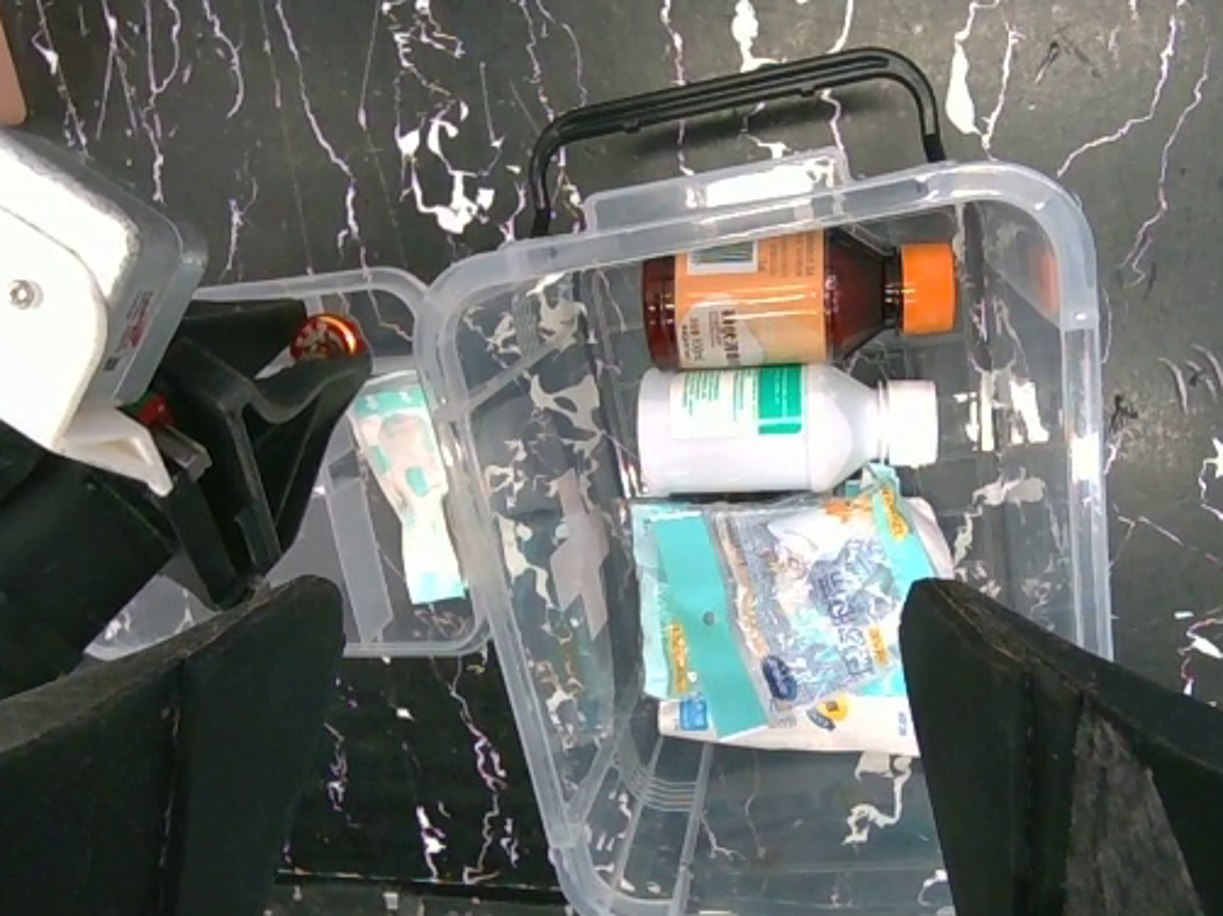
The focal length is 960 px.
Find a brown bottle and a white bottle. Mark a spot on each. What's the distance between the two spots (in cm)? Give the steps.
Brown bottle: at (793, 295), depth ~ 30.0 cm
White bottle: at (793, 427), depth ~ 31.5 cm
Difference across the image ~ 4.0 cm
Depth difference = 31.5 - 30.0 = 1.5 cm
Straight-line distance = sqrt(difference across the image**2 + depth difference**2) = sqrt(4.0**2 + 1.5**2) = 4.3 cm
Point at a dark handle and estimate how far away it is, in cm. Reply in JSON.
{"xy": [802, 76], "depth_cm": 24.6}
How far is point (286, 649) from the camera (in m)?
0.125
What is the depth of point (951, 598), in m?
0.131
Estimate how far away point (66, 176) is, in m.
0.168
